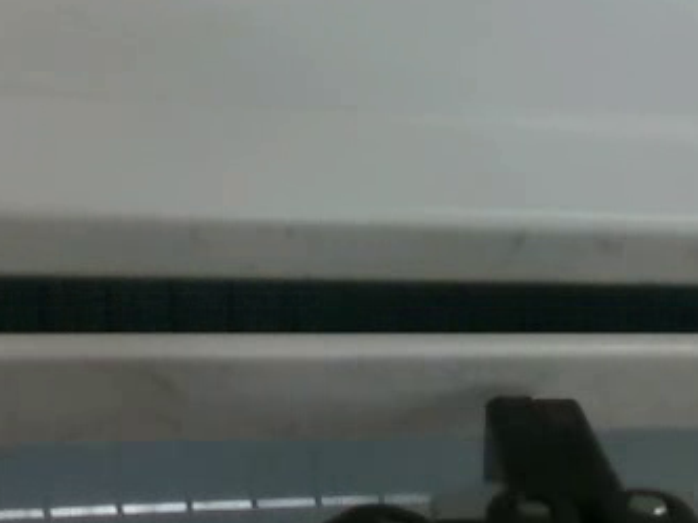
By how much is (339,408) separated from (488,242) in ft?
0.109

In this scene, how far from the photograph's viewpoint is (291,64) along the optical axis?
0.193m

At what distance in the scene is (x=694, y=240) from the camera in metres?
0.200

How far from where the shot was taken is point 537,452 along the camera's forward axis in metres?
0.156

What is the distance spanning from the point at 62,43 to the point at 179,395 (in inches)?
2.12

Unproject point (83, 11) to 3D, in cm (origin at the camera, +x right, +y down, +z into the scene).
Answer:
(-3.9, -3.7, 18.8)

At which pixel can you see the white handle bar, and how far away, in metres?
[74,389], 0.175 metres

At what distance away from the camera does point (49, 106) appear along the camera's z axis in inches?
6.96

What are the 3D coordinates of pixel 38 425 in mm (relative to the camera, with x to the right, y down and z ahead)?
(-44, 23, 180)

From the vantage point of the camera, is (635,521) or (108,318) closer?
(635,521)

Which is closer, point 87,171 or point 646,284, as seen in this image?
point 87,171

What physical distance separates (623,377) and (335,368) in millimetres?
46

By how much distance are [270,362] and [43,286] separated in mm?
34

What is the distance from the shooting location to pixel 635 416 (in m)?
0.203

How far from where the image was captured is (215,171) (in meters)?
0.179

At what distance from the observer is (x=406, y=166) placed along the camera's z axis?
188 millimetres

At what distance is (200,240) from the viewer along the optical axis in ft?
0.581

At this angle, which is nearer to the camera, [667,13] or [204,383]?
[204,383]
